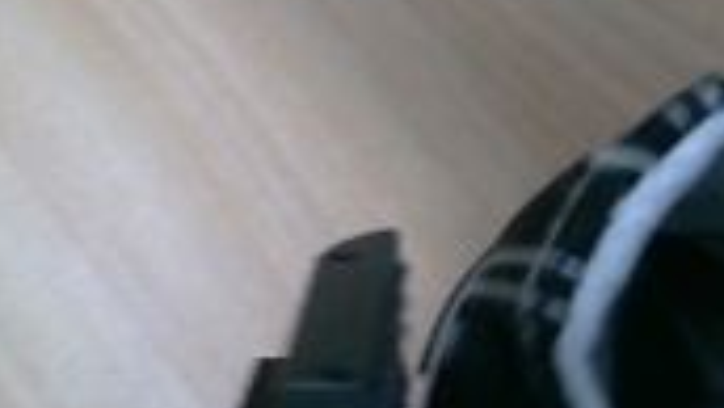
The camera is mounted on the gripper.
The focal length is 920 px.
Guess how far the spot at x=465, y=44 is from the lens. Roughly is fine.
Roughly 6 in.
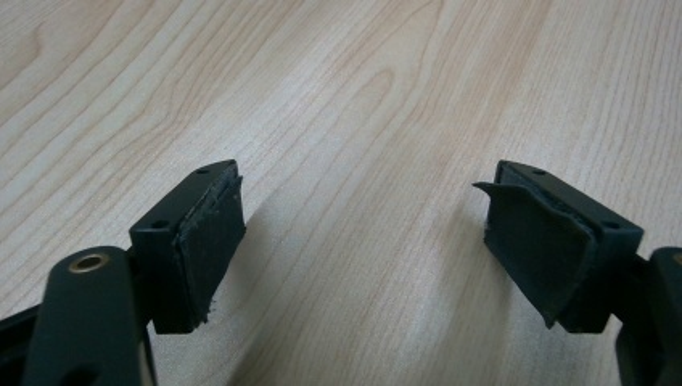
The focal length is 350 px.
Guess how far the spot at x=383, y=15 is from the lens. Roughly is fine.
Roughly 6 in.
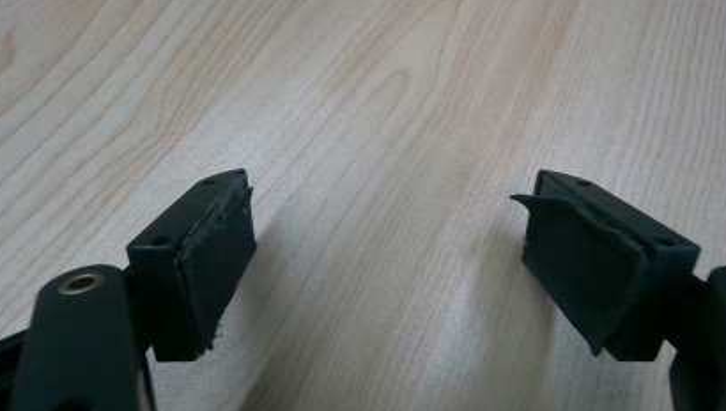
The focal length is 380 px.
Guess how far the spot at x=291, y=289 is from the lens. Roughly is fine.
Roughly 4 in.
